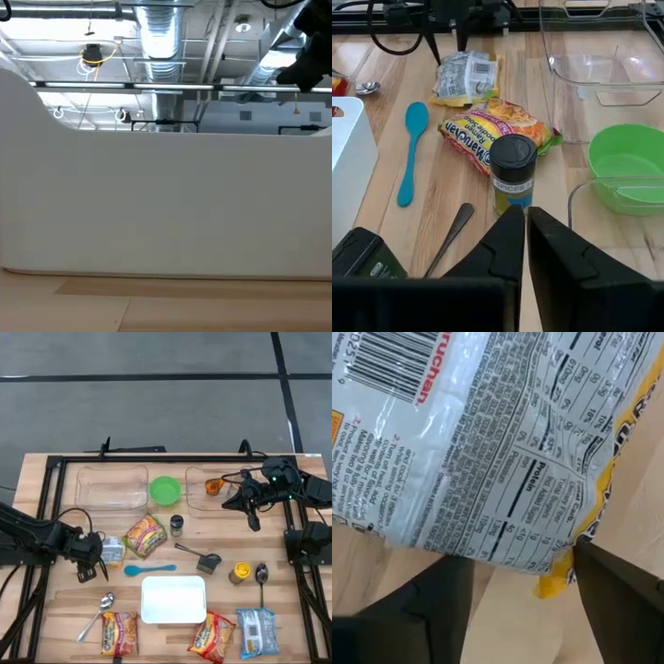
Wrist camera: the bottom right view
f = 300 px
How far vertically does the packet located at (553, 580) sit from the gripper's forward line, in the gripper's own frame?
Down by 8 mm.
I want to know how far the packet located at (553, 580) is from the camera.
Approximately 107 mm.
